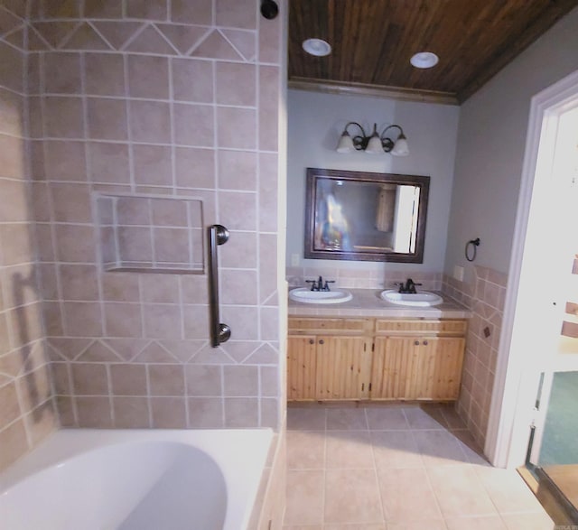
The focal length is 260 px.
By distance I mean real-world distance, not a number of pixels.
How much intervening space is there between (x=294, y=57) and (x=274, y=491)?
2.33m

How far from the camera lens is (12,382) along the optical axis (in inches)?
35.9

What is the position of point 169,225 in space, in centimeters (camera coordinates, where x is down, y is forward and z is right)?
(-16, 100, -47)

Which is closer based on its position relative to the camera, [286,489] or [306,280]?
[286,489]

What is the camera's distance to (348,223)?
7.08 feet

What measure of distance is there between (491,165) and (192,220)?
6.12ft

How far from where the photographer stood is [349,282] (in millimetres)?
2232

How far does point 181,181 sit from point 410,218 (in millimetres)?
1883

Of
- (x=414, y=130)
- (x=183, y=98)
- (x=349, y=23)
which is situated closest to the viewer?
(x=183, y=98)

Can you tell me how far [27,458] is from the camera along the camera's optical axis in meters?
0.95

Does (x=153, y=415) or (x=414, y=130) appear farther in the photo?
(x=414, y=130)

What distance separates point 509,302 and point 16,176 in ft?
7.56

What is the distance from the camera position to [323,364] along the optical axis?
1.88 metres

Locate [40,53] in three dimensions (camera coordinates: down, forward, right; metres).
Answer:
(-0.72, 0.88, -0.85)

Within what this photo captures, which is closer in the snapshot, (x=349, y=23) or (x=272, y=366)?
(x=272, y=366)

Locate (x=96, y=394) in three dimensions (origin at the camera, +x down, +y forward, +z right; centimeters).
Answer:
(54, 106, -80)

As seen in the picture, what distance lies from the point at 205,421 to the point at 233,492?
31cm

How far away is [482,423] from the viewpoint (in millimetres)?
1663

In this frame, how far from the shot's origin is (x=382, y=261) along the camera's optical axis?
7.25ft

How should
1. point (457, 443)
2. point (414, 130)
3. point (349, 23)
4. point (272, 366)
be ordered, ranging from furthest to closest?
point (414, 130)
point (457, 443)
point (349, 23)
point (272, 366)

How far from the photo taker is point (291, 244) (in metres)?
2.20

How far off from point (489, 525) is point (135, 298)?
6.48ft

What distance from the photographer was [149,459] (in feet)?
3.43
